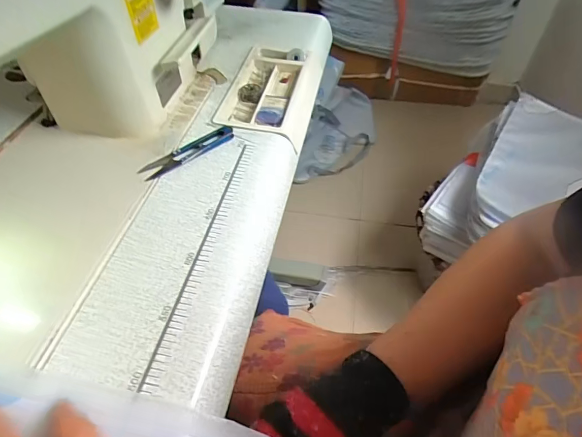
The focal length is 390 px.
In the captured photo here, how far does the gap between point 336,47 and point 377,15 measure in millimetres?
195

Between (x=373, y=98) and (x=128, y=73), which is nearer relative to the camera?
(x=128, y=73)

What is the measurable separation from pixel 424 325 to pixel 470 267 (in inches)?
2.86

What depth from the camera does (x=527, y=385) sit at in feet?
0.664

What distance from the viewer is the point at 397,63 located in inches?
67.25

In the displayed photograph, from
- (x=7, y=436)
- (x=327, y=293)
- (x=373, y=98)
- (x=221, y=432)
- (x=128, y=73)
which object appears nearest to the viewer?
(x=7, y=436)

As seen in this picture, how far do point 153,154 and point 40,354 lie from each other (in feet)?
0.691

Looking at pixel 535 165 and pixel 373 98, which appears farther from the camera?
pixel 373 98

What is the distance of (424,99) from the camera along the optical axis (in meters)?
1.854

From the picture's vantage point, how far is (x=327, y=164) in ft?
4.941

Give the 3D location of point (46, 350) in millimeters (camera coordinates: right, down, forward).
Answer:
(-169, 91, 269)

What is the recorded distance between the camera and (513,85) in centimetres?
186.5

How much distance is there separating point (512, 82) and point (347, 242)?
1267mm

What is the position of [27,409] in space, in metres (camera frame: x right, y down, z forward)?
(-0.161, 0.117, 0.239)

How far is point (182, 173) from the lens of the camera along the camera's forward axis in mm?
384

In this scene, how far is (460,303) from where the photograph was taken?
0.312 m

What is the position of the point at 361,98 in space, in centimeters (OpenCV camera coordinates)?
(32.5, -55.3, 180.1)

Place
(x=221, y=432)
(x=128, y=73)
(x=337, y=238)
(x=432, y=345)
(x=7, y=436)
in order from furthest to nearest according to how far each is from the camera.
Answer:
1. (x=337, y=238)
2. (x=128, y=73)
3. (x=432, y=345)
4. (x=221, y=432)
5. (x=7, y=436)

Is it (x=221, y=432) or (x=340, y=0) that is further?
(x=340, y=0)

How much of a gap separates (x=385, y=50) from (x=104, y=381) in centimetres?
173.0

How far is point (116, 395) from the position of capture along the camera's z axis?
0.820ft

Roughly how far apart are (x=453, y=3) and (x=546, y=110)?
77.1cm

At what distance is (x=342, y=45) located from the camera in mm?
1607
